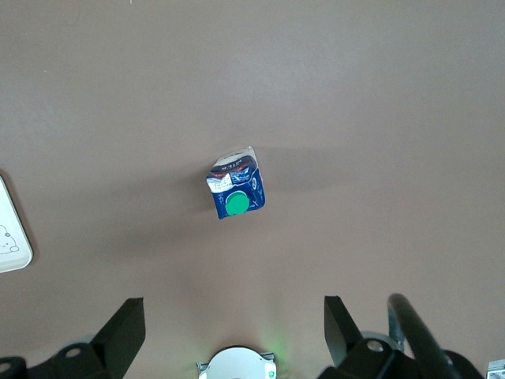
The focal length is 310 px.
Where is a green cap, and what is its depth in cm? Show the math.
Pixel: (237, 201)
Edges: (225, 207), (249, 199)
Size in pixels = sqrt((249 - 225)^2 + (207 - 199)^2) = 25 px
Real size ≈ 3.5 cm
Distance from the camera = focal length * real size / size in pixels = 310 * 3.5 / 25 = 43.4 cm
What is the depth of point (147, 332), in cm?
70.5
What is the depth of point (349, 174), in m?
0.634
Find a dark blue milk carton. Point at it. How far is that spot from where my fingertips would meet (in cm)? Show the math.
Where the fingertips would meet: pixel (234, 302), depth ≈ 16.4 cm
Dark blue milk carton: pixel (233, 179), depth ≈ 42.5 cm
Forward = object depth - fingertip depth = 42.5 - 16.4 = 26.1 cm
Right of the fingertips ≈ -1.7 cm
Down from the fingertips ≈ -7.5 cm
Total distance = sqrt(forward^2 + right^2 + down^2) = sqrt(26.1^2 + (-1.7)^2 + (-7.5)^2) = 27.2 cm
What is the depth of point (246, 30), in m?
0.561
